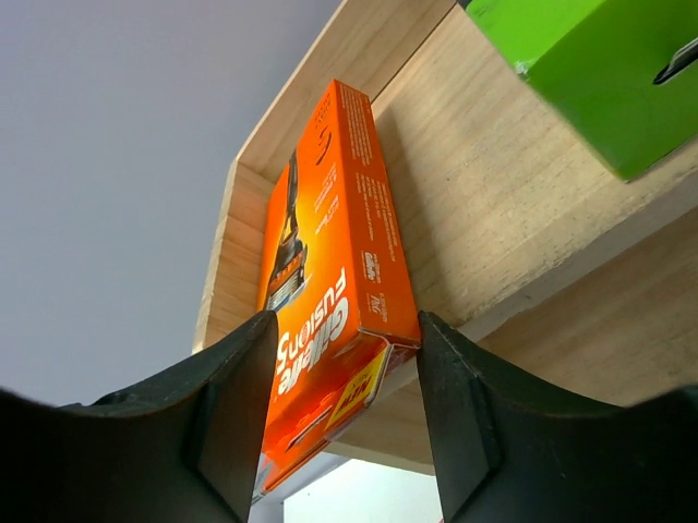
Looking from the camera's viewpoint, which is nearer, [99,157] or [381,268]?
[381,268]

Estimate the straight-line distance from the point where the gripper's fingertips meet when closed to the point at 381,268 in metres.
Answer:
0.022

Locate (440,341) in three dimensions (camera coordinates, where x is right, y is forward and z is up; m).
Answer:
(0.024, 0.112, -0.021)

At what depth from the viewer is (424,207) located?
0.200 m

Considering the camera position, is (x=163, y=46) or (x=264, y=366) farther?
(x=163, y=46)

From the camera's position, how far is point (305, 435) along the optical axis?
149 millimetres

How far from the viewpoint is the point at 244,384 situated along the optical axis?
0.104 m

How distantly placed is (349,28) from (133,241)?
25.4 centimetres

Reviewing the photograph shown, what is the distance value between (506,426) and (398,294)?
0.281 ft

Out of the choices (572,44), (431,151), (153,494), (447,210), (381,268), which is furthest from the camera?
(431,151)

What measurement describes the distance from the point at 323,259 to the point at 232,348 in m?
0.071

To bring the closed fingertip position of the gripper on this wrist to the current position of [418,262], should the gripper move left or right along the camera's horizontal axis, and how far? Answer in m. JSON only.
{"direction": "right", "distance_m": 0.034}

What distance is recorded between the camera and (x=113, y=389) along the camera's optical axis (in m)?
0.530

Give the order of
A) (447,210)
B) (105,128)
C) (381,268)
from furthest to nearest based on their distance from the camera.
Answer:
(105,128)
(447,210)
(381,268)

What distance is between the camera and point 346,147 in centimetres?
19.9

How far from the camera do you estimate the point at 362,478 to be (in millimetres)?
751

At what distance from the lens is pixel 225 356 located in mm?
99

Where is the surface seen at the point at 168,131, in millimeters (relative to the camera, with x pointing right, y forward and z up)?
(-129, 309, 93)

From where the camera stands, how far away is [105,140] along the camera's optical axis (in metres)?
0.307

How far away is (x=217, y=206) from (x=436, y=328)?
0.928 ft

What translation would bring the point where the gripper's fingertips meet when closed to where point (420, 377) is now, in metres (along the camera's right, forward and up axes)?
(0.026, -0.018, -0.017)

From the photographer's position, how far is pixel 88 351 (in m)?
0.470

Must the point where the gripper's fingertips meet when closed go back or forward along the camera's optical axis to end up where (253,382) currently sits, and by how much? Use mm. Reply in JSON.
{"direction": "back", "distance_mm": 37}

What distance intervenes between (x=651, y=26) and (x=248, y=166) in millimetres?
269

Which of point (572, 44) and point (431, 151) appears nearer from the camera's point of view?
point (572, 44)

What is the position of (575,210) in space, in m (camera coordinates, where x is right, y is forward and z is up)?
(0.073, 0.136, 0.016)
